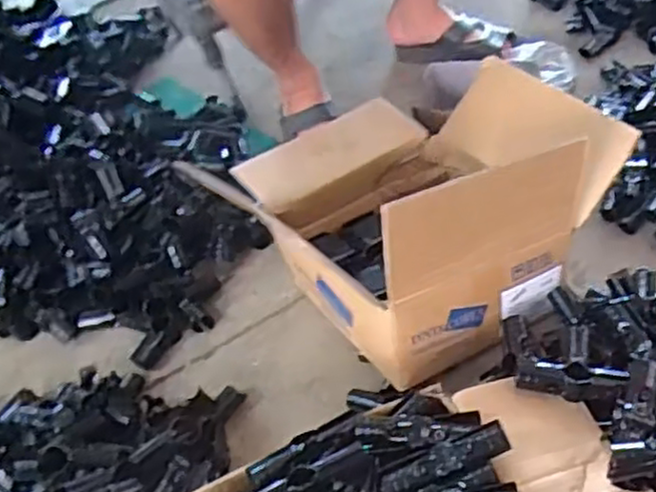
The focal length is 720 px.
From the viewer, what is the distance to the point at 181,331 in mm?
1129

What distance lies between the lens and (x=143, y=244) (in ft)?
3.959

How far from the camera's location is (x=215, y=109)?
1502mm

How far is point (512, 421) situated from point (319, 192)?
49.5 centimetres

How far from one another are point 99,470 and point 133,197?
48.7 centimetres

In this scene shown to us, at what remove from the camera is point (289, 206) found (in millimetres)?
1086

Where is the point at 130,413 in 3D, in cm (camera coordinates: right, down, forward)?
(-25.5, 22.9, 101.1)

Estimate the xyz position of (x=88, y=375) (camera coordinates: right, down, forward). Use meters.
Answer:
(-0.316, 0.184, 1.052)

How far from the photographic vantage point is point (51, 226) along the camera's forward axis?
4.126ft

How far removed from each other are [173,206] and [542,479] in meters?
0.764

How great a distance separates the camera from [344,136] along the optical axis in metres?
1.170

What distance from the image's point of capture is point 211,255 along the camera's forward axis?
3.945 feet

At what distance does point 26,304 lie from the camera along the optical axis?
3.994 feet

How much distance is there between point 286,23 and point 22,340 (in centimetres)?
64.2

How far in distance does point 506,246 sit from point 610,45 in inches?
29.03

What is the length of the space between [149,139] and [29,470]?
623 mm

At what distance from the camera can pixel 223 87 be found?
156.6 cm

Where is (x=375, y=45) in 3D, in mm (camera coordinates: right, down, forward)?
(115, -409, 1625)
